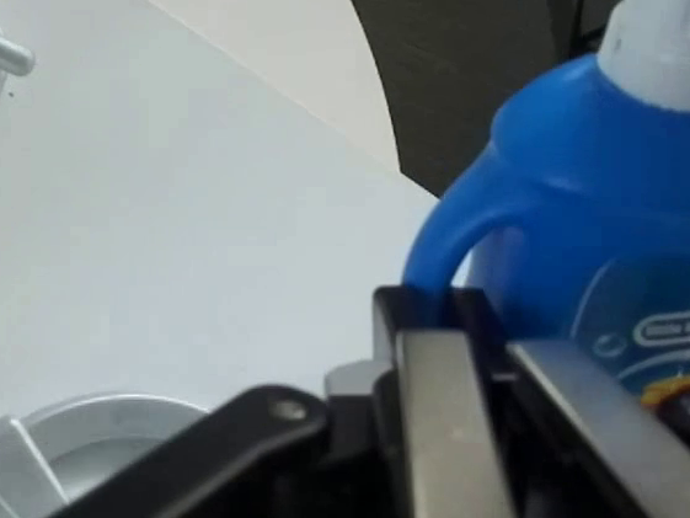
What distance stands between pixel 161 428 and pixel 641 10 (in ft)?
0.645

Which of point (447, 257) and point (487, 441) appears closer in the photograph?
point (487, 441)

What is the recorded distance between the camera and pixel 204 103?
0.998 feet

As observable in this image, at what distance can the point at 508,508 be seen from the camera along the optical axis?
3.70 inches

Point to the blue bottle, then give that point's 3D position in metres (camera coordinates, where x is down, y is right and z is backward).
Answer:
(647, 192), at (-0.010, 0.044, -0.137)

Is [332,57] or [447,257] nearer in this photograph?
[447,257]

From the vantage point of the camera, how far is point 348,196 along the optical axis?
32.9cm

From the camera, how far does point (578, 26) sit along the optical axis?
2027mm

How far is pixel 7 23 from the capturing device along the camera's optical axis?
10.76 inches

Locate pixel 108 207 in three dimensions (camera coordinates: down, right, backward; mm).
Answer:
(-17, -76, -285)

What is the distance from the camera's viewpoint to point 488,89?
187.5cm

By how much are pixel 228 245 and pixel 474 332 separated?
162mm

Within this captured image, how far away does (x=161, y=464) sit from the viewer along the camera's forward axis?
0.341ft

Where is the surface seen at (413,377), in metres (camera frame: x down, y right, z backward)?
(0.016, 0.009, -0.128)

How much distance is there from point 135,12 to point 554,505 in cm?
22.7

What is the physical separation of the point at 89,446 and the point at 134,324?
4.1cm

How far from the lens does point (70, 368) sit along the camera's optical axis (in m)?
0.274

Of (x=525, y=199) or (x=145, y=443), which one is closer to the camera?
(x=525, y=199)
